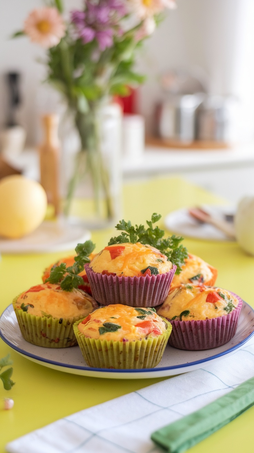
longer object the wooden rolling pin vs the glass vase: the glass vase
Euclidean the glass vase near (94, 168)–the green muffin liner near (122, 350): 49.2 cm
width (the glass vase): 8.1 cm
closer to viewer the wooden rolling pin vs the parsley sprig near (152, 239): the parsley sprig
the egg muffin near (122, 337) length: 7.5 cm
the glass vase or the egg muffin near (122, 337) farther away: the glass vase
